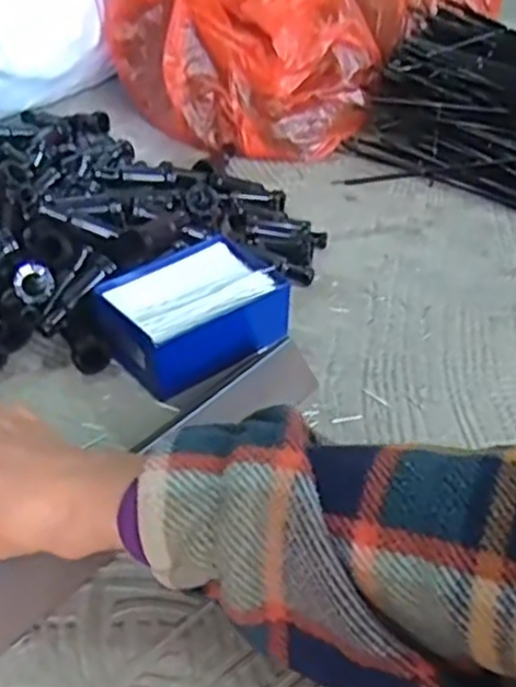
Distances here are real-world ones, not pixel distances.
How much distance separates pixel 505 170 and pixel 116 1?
418 millimetres

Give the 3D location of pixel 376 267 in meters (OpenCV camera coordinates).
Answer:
(0.095, -0.060, 0.612)

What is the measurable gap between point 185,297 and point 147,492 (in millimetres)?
210

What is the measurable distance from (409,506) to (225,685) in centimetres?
12.5

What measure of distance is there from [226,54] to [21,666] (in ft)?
1.95

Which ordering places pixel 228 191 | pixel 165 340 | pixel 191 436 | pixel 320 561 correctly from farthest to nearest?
pixel 228 191
pixel 165 340
pixel 191 436
pixel 320 561

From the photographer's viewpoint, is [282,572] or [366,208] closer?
[282,572]

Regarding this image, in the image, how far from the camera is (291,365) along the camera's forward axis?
489 mm

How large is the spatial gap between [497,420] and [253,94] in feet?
1.41

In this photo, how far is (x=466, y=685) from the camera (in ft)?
0.98

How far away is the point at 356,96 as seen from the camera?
0.80 meters

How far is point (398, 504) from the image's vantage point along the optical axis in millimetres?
292

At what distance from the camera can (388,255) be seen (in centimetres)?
62.7

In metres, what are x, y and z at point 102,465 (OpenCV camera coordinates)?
(-0.070, 0.055, 0.342)

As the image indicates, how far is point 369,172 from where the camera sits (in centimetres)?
75.4

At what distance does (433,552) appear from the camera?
0.916 ft

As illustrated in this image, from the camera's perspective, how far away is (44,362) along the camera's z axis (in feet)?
1.67

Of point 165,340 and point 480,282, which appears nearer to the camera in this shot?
point 165,340

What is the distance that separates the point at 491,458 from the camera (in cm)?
30.0

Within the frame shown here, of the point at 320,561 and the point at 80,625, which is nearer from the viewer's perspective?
the point at 320,561

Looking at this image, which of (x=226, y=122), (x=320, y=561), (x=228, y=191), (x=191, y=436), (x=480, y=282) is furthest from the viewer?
(x=226, y=122)

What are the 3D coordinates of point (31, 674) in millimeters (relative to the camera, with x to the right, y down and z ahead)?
(-102, 148, 339)

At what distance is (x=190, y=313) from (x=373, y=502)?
0.719ft
